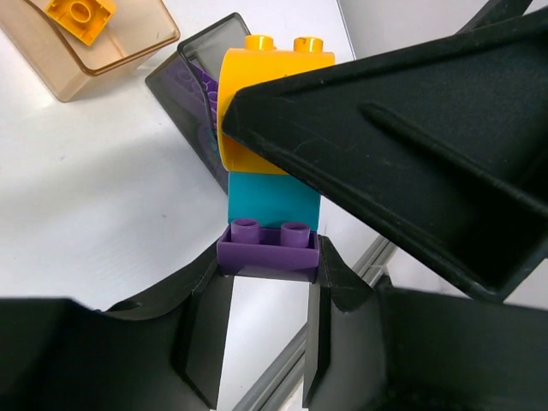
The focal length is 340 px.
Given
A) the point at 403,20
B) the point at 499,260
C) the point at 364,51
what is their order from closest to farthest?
the point at 499,260 → the point at 403,20 → the point at 364,51

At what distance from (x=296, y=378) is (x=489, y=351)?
15.37 inches

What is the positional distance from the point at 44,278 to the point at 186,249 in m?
0.11

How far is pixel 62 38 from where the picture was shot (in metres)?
0.18

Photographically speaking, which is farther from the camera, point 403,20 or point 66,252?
point 403,20

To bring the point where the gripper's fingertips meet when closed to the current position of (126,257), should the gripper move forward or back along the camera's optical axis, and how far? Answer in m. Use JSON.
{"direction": "forward", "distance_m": 0.110}

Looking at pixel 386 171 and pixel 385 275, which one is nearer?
pixel 386 171

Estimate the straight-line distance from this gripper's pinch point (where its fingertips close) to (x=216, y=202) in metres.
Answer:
0.18

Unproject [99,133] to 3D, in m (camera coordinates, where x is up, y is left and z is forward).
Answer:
(0.057, 0.133, 0.254)

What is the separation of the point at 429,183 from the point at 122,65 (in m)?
0.20

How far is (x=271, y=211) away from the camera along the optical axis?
12.3cm

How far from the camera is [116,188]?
25.9 centimetres

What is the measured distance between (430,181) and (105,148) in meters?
0.24

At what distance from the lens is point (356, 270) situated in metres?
0.50

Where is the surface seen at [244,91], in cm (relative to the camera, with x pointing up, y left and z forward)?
(3.0, 0.7, 8.5)

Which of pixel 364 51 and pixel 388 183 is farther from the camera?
pixel 364 51

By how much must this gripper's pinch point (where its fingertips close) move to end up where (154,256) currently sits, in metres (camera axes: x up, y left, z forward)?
(-0.023, 0.092, 0.127)

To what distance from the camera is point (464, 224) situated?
8.2 centimetres

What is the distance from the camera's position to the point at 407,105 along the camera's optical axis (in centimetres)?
7.9

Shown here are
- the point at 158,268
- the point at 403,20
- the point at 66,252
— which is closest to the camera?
the point at 66,252

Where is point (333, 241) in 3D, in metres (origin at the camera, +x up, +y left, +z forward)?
(-0.046, -0.082, 0.463)

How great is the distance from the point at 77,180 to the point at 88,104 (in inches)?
2.32

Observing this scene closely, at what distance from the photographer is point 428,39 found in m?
0.54

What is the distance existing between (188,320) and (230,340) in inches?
10.47

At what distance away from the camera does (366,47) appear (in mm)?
599

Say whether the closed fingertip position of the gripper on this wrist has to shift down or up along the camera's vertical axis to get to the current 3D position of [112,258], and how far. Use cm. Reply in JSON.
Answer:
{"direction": "down", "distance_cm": 2.1}

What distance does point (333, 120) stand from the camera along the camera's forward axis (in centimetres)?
8.3
